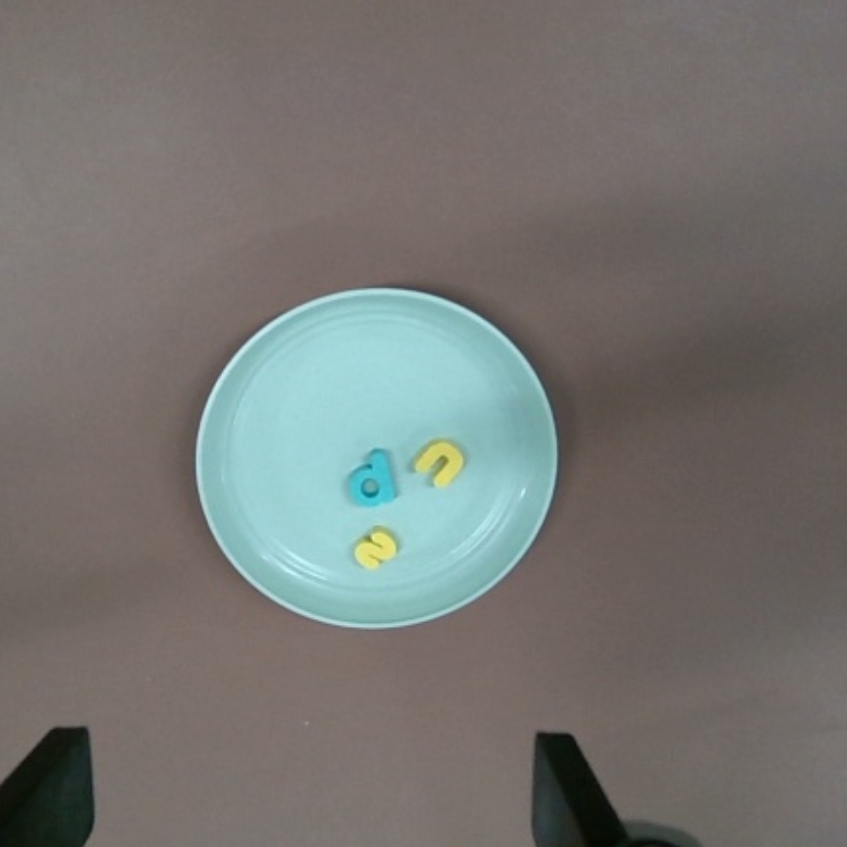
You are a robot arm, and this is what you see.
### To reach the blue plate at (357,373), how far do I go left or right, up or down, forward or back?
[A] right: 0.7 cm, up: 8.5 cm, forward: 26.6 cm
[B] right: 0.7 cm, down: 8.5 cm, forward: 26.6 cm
A

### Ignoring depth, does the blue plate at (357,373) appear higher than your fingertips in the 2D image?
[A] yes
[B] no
A

